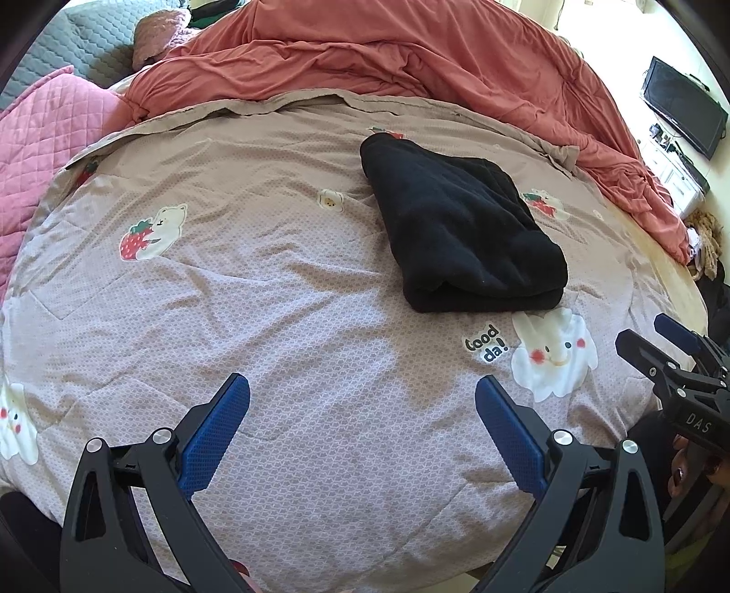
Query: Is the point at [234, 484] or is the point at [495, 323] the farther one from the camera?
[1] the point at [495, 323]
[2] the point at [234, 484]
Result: 1
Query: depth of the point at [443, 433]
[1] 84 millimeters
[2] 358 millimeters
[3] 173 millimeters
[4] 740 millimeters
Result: 3
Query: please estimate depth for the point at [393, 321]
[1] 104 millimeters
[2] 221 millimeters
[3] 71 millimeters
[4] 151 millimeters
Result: 2
